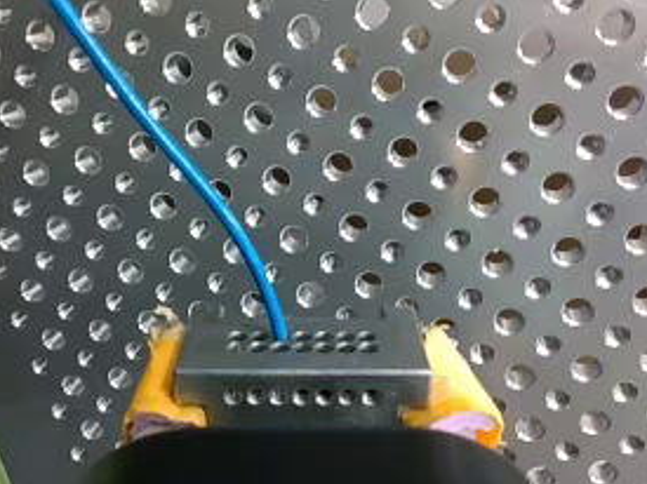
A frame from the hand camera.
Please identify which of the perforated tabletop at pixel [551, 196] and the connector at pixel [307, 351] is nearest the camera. The connector.
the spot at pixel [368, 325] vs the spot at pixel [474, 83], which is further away The spot at pixel [474, 83].
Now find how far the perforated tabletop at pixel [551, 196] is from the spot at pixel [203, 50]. 111 millimetres.
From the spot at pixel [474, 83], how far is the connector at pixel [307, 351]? 109 millimetres.
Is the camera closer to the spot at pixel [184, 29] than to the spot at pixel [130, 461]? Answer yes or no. No.
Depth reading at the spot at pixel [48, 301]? 252 millimetres.
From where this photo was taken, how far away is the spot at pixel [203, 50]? 210 millimetres.
